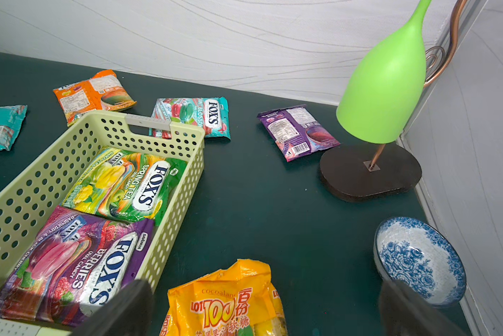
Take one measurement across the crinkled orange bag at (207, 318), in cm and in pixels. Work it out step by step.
Real size ~ 13.0 cm
Edge pixels: (165, 318), (284, 318)
Size in pixels = 284 - 165 = 119 px
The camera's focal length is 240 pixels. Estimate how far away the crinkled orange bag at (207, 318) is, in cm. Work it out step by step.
Distance from the camera = focal length * real size / size in pixels = 240 * 13.0 / 119 = 26.2 cm
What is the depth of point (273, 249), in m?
0.378
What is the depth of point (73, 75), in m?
0.632
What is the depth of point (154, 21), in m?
0.599
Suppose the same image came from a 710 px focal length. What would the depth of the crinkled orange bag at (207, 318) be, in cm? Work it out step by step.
Distance from the camera = focal length * real size / size in pixels = 710 * 13.0 / 119 = 77.6 cm
